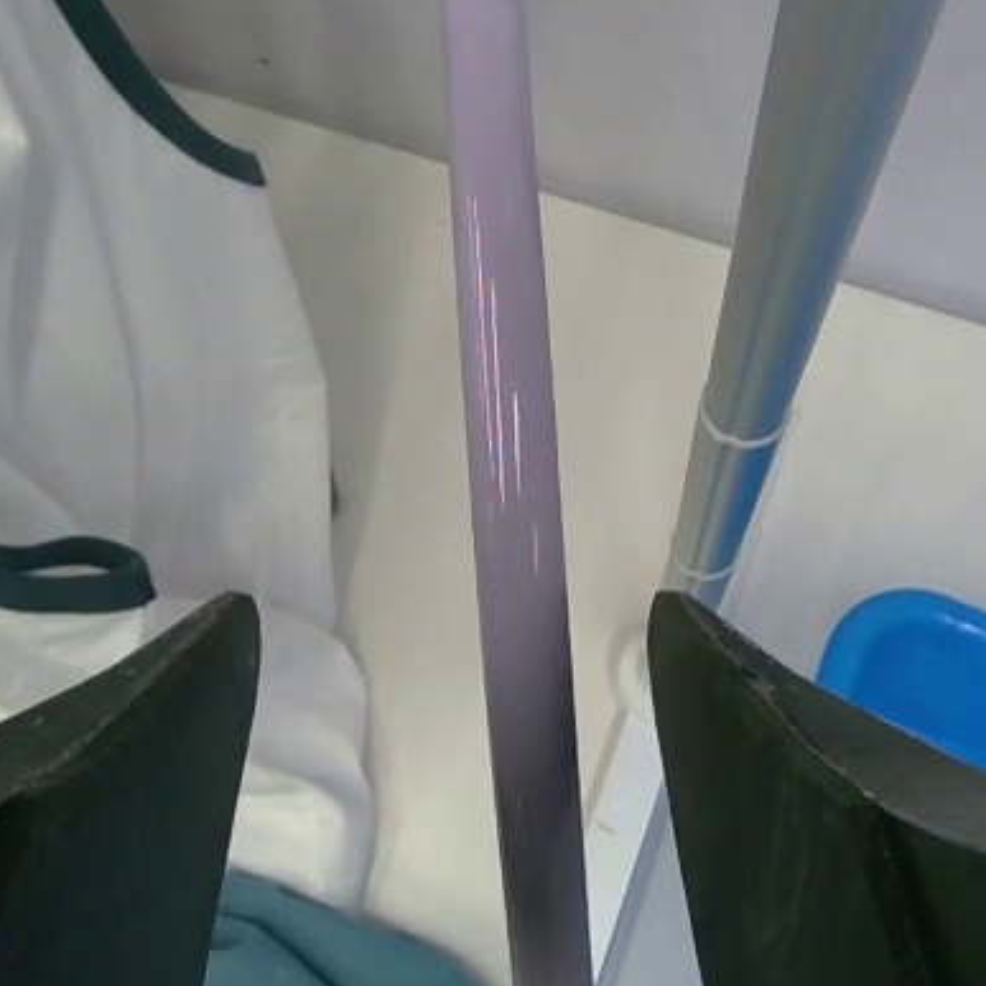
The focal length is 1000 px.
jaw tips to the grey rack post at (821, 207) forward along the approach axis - 48 mm
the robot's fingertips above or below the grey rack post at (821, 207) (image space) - below
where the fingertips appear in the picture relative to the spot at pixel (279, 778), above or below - above
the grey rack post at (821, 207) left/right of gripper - right
